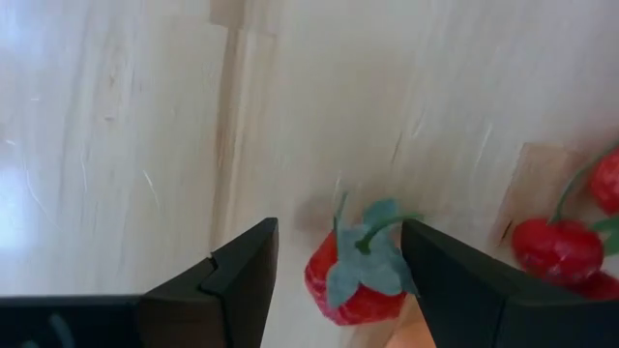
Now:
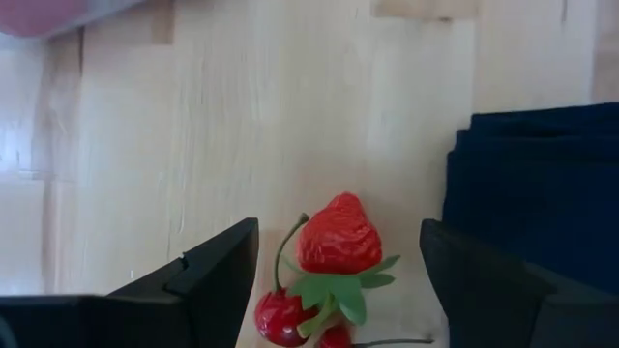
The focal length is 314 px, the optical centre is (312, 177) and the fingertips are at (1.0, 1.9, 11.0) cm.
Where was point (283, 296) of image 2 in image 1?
[570, 231]
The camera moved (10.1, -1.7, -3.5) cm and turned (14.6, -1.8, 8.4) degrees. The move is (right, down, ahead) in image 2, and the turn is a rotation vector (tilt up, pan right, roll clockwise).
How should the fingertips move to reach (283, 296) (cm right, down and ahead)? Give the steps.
Same point in image 1: (570, 231)
Lens distortion: small
With the camera's turn undone = (570, 231) rotated by (-14.6, 1.8, -8.4) degrees = (617, 277)
Shift in x = 617 − 283 = 334 px
Pixels from centre = 617 − 312 = 305 px
Depth = (focal length × move right − pixels from centre × move ahead) / shift = (314 × 10.1 − 305 × (-3.5)) / 334 = (3171.4 − (-1067.5)) / 334 = 4238.9 / 334 = 12.7 cm
Right of the camera = (x − centre x) × depth / focal length = (283 − 312) × 12.7 / 314 = -1.2 cm
Down from the camera = (y − centre y) × depth / focal length = (296 − 177) × 12.7 / 314 = 4.8 cm
From the fingertips = (right, down, depth) − fingertips = (-1.2, 4.8, 12.7) − (1.0, 1.9, 11.0) = (-2.2, 2.9, 1.7) cm
If I closed now, would that point be between the fingertips? no
